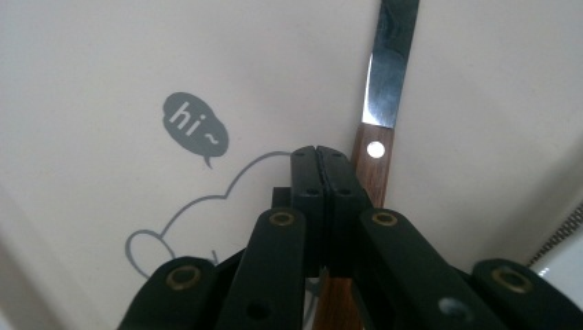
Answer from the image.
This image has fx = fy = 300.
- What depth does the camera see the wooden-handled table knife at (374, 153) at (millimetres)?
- 100 mm
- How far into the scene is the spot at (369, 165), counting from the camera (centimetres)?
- 9.5 cm
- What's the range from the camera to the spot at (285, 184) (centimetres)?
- 11.0 cm
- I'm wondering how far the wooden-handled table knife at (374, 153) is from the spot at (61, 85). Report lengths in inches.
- 4.9 in
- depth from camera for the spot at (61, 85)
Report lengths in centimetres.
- 12.0 cm
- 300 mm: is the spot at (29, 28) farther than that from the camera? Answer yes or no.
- no
